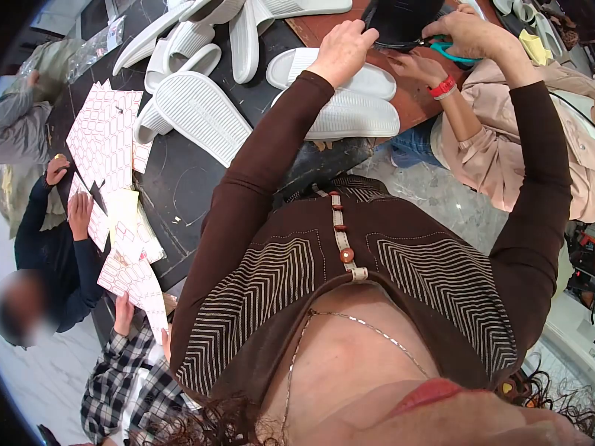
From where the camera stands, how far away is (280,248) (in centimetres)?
22.9

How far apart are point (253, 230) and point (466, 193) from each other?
1741 mm

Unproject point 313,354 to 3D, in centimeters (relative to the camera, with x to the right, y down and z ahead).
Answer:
(1.0, 9.6, 14.7)

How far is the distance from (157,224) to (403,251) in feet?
1.910

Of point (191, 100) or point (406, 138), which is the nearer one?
point (191, 100)

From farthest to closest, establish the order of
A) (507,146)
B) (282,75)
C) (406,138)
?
(406,138), (282,75), (507,146)

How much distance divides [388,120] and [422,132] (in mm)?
277

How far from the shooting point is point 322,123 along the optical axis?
389 millimetres

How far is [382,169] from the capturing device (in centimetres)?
135.2

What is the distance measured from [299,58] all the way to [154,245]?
57.6cm

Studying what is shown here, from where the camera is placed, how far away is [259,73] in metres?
0.436

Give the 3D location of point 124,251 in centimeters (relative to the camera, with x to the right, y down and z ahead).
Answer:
(-52.5, 8.0, 53.8)

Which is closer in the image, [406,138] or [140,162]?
[140,162]

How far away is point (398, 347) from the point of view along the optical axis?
133 mm

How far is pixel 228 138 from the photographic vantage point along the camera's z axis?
0.424 metres

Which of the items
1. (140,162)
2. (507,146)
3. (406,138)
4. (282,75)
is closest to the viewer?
(507,146)

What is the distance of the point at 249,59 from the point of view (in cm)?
34.0

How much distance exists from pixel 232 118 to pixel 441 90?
16.05 inches

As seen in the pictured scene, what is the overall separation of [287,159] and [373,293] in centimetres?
22.0

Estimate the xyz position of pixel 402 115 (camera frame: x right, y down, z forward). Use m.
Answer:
(0.246, -0.259, 0.461)

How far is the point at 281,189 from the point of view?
50.8 centimetres

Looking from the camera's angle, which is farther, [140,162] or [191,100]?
[140,162]

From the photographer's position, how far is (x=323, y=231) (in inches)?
9.21
